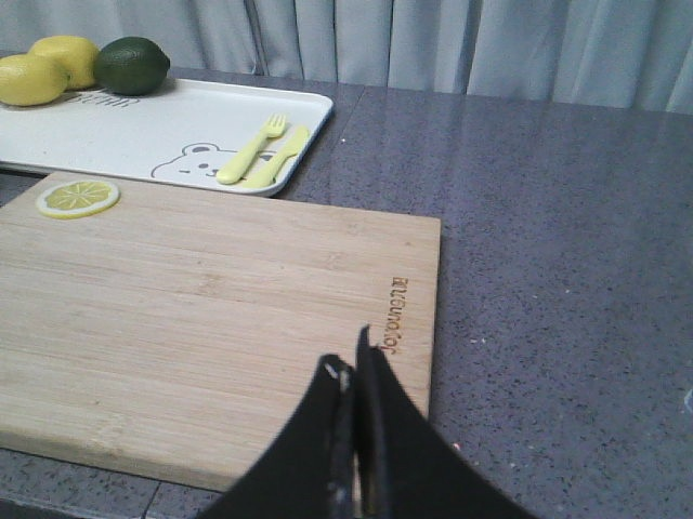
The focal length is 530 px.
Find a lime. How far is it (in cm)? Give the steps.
Position in the image: (131, 67)
Edges: (132, 37), (132, 94)
Size in pixels = 94 - 37 = 57 px
Actual size ≈ 6.5 cm
Distance from the camera = focal length · actual size / size in pixels = 530 · 6.5 / 57 = 60.4 cm
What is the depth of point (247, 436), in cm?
24.8
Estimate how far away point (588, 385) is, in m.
0.302
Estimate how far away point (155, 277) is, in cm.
34.3
